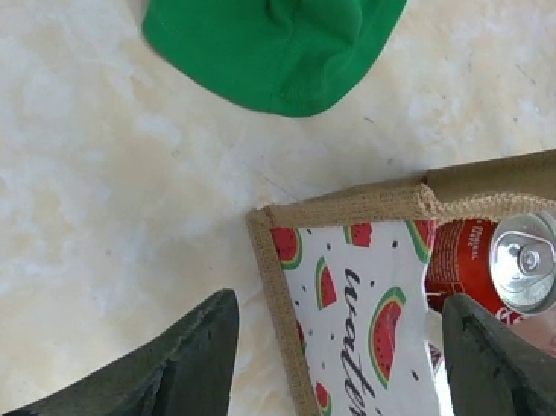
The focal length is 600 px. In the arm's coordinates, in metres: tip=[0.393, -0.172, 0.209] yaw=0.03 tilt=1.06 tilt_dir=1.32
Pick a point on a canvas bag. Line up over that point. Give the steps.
Canvas bag: at (341, 255)
Where the gripper would land: (187, 309)
Error right in the image ≈ 0.049 m
Error up in the image ≈ 0.024 m
Image right, in the arm's axes = (cos(yaw), sin(yaw)) = (cos(0.03), sin(0.03)) = (1.000, 0.030)
Image up, in the arm's axes = (-sin(yaw), cos(yaw)) = (-0.030, 1.000)
Move = error right × image right + error up × image up = 0.049 × (1.000, 0.030) + 0.024 × (-0.030, 1.000) = (0.048, 0.025) m
Goal = tip + move = (0.393, -0.172) + (0.048, 0.025) = (0.441, -0.147) m
Distance to move = √(0.048² + 0.025²) = 0.054 m
Lined up before the move (within 0.02 m)? 0.054 ≥ 0.02, so no
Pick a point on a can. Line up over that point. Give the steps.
Can: at (509, 263)
Where the gripper would land: (187, 309)
Error right in the image ≈ 0.130 m
Error up in the image ≈ 0.021 m
Image right, in the arm's axes = (cos(yaw), sin(yaw)) = (cos(0.03), sin(0.03)) = (1.000, 0.030)
Image up, in the arm's axes = (-sin(yaw), cos(yaw)) = (-0.030, 1.000)
Move = error right × image right + error up × image up = 0.130 × (1.000, 0.030) + 0.021 × (-0.030, 1.000) = (0.129, 0.025) m
Goal = tip + move = (0.393, -0.172) + (0.129, 0.025) = (0.522, -0.147) m
Distance to move = √(0.129² + 0.025²) = 0.131 m
Lined up before the move (within 0.02 m)? 0.131 ≥ 0.02, so no
